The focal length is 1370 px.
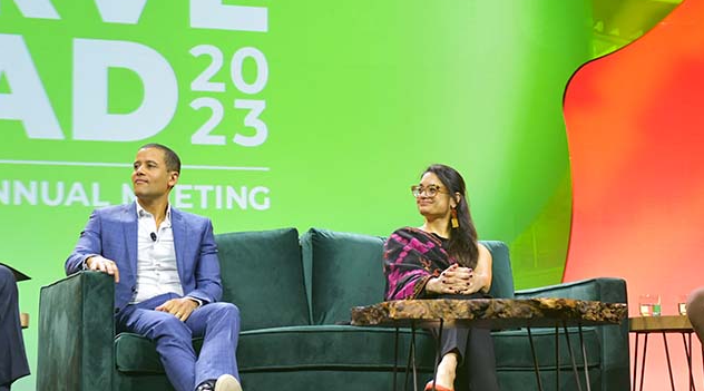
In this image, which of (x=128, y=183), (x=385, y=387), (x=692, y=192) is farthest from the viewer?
(x=692, y=192)

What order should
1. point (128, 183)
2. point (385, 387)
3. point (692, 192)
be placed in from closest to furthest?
point (385, 387) → point (128, 183) → point (692, 192)

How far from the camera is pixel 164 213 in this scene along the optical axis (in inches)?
178

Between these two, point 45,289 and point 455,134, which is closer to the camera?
point 45,289

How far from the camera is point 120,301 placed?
4.32 m

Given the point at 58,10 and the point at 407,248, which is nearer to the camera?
the point at 407,248

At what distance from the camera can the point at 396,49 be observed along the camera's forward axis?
19.1ft

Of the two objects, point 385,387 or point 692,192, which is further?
point 692,192

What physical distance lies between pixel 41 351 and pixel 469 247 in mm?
1454

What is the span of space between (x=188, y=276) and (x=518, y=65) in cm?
217

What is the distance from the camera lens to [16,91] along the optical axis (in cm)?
521

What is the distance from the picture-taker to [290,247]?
16.2 ft

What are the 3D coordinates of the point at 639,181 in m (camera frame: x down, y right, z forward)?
(-0.07, 1.29, 6.19)

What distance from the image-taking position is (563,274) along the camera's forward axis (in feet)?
19.6

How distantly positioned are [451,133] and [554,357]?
1509 mm

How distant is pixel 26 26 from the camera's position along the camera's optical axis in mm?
5261

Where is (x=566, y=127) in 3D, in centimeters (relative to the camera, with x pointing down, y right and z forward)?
(-30, 94, 604)

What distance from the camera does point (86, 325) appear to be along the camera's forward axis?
4.01m

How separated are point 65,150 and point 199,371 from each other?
1.66m

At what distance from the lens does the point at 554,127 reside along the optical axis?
19.7ft

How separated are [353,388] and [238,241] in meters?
0.81

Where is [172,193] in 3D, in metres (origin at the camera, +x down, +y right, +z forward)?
(-0.01, -0.71, 5.39)

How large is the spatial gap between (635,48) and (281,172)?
1781 millimetres
